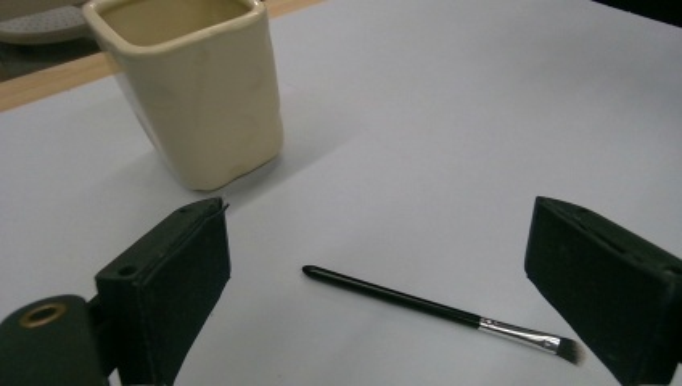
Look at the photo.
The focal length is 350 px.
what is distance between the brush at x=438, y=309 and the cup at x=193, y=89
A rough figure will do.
The vector from the brush at x=438, y=309 to the cup at x=193, y=89 has a length of 0.18m.
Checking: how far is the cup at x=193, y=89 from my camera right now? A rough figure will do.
In camera coordinates, the cup at x=193, y=89 has a depth of 0.18m.
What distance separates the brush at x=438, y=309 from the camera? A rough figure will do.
In camera coordinates, the brush at x=438, y=309 has a depth of 0.19m.
